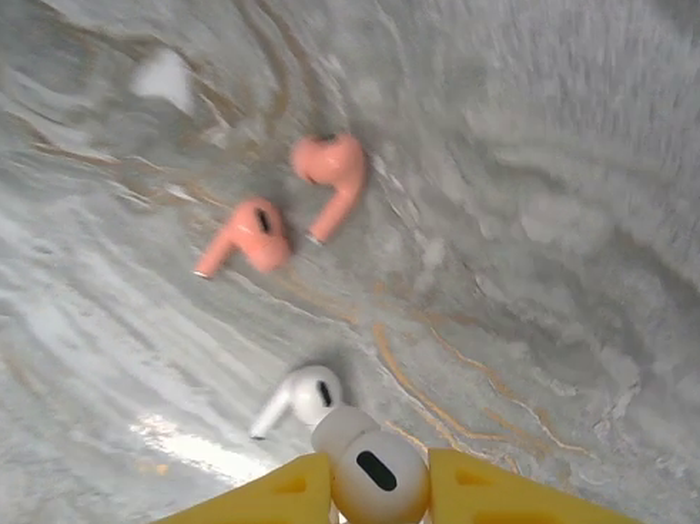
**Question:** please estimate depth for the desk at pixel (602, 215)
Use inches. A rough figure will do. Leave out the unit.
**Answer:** 6

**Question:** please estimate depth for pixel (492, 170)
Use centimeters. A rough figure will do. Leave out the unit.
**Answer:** 16

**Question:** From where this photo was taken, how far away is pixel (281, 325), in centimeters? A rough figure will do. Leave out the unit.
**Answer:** 17

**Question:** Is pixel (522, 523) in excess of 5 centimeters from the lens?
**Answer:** Yep.

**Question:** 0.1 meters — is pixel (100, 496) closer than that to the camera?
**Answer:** Nope.

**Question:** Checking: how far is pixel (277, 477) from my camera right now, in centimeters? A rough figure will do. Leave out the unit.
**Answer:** 8

